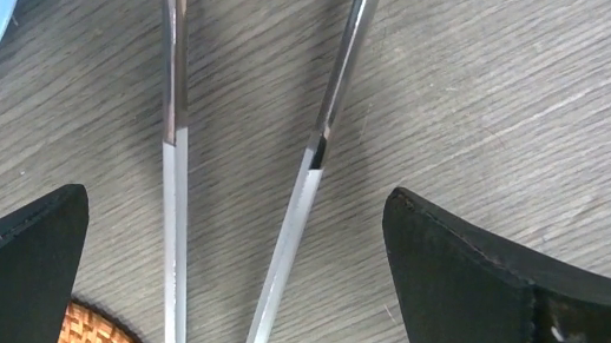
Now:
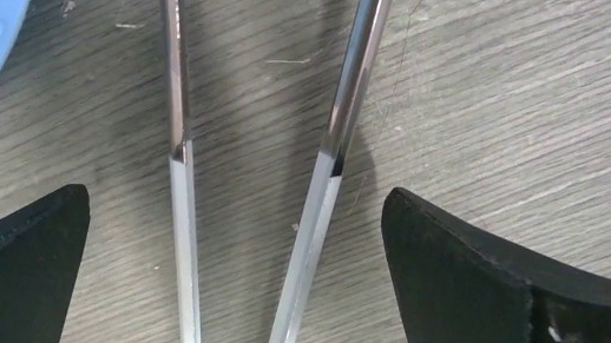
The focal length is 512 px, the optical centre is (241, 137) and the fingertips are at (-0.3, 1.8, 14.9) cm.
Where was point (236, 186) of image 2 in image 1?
[244, 124]
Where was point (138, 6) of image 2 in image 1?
out of view
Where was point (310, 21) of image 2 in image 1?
out of view
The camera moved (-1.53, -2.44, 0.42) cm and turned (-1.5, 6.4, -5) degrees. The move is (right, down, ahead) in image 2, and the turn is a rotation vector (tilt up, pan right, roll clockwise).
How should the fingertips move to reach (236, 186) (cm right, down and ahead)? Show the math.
In image 1: (244, 124)
Lens distortion: small
Without the rotation = (244, 124) rotated by (1.5, -6.4, 5) degrees = (188, 108)
Disparity in y = 108 - 186 = -78 px
Pixels from centre = 108 - 137 = -29 px
Depth = (focal length * move down - pixels from centre * move ahead) / disparity = (512 * (-2.44) - (-29) * 0.42) / (-78) = (-1249.28 - (-12.18)) / (-78) = -1237.1 / (-78) = 15.9 cm
Right of the camera = (x - centre x) * depth / focal length = (236 - 241) * 15.9 / 512 = -0.2 cm
Down from the camera = (y - centre y) * depth / focal length = (186 - 137) * 15.9 / 512 = 1.5 cm
From the fingertips = (right, down, depth) - fingertips = (-0.2, 1.5, 15.9) - (-0.3, 1.8, 14.9) = (0.1, -0.3, 1.0) cm
If I closed now, would that point be between the fingertips? maybe
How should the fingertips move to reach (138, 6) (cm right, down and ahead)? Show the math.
In image 1: out of view, so can't triangulate
Depth by eye ~ 14.6 cm
Right of the camera = (x - centre x) * depth / focal length = (138 - 241) * 14.6 / 512 = -2.9 cm
Down from the camera = (y - centre y) * depth / focal length = (6 - 137) * 14.6 / 512 = -3.7 cm
From the fingertips = (right, down, depth) - fingertips = (-2.9, -3.7, 14.6) - (-0.3, 1.8, 14.9) = (-2.6, -5.5, -0.3) cm
If I closed now, would that point be between the fingertips? no
